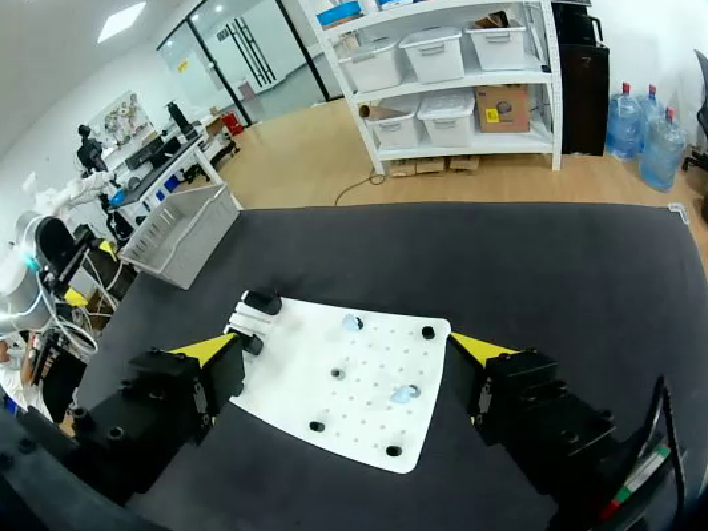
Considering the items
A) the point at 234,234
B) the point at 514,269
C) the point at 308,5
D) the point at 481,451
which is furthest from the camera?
the point at 308,5

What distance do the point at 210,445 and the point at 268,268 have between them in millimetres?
286

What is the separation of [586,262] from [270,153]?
3090 millimetres

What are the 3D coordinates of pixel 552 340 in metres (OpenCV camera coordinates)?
(0.192, 0.077, 0.217)

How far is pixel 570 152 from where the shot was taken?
1.283 metres

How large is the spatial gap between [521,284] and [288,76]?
13.211ft

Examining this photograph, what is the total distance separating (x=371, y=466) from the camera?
0.212 meters

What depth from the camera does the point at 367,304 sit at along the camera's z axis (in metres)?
0.329

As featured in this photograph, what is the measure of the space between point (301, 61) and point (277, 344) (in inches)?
149.82

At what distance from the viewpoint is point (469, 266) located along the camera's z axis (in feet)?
1.004

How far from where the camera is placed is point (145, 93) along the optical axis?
302.4 cm

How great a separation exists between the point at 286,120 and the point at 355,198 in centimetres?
246.4

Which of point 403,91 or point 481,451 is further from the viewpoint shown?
point 403,91

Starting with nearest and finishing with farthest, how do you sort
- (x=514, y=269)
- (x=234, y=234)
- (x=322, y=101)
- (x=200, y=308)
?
1. (x=514, y=269)
2. (x=200, y=308)
3. (x=234, y=234)
4. (x=322, y=101)

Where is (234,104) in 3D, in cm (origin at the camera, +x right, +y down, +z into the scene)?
(-195.6, -258.5, 374.2)

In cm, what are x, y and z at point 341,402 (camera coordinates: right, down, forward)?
(-1.2, 13.8, 25.9)

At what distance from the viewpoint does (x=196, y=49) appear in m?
2.913

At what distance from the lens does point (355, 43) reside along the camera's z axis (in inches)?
56.69

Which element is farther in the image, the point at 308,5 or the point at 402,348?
the point at 308,5

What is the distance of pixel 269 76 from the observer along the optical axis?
3.221m

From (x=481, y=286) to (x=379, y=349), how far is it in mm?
127

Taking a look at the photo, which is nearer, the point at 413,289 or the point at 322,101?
the point at 413,289

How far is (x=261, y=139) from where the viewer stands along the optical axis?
3306 mm
